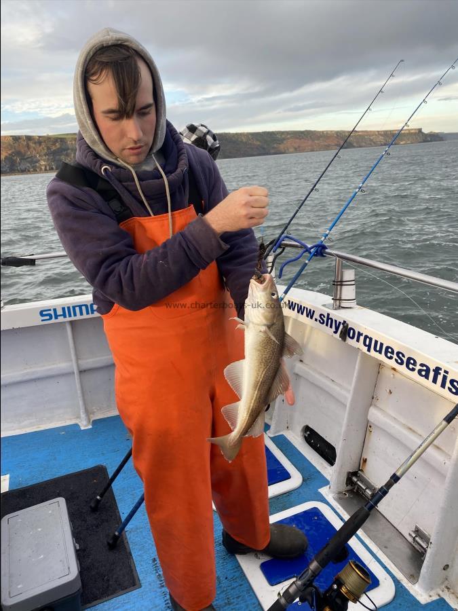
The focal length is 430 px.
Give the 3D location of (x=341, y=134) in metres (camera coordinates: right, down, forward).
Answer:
(1.04, -1.58, 4.02)

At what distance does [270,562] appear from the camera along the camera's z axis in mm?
2789

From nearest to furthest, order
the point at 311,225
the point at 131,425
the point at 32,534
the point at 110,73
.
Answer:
the point at 110,73
the point at 131,425
the point at 32,534
the point at 311,225

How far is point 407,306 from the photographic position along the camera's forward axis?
697 centimetres

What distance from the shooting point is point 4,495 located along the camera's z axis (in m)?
3.45

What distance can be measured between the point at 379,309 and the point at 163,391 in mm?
5597

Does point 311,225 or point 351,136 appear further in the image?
point 311,225

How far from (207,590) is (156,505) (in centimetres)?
55

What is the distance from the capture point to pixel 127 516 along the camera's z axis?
2752 millimetres

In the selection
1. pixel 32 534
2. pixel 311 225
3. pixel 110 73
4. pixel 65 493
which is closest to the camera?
pixel 110 73

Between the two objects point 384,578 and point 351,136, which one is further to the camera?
point 351,136

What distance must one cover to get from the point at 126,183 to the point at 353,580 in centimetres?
197

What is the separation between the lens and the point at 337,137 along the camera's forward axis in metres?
3.98

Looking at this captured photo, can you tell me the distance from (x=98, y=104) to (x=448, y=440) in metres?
2.60

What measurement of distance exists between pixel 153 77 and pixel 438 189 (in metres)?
8.97

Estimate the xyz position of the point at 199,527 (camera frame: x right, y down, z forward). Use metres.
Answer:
(-0.15, 1.12, 2.19)

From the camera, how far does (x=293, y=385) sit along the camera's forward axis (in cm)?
405

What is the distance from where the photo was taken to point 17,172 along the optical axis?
4652 millimetres

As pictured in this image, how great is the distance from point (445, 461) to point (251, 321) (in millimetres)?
1647

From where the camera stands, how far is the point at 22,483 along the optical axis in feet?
12.0

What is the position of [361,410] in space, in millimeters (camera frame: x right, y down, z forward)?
(985, 776, 3221)

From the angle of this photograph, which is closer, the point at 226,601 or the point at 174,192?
the point at 174,192

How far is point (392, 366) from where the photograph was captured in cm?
282
